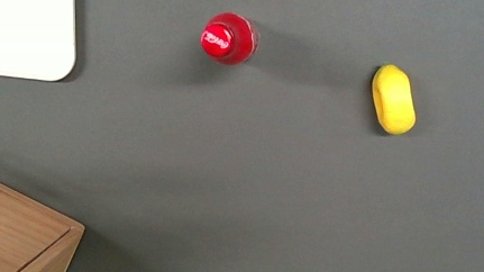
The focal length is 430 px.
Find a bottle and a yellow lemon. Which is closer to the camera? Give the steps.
Bottle: at (229, 37), depth ≈ 36.0 cm
Yellow lemon: at (392, 96), depth ≈ 50.1 cm
Comparison: 36.0 < 50.1
Closer to the camera: bottle
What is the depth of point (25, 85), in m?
0.55
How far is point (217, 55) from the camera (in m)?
0.36
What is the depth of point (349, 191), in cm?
58.4
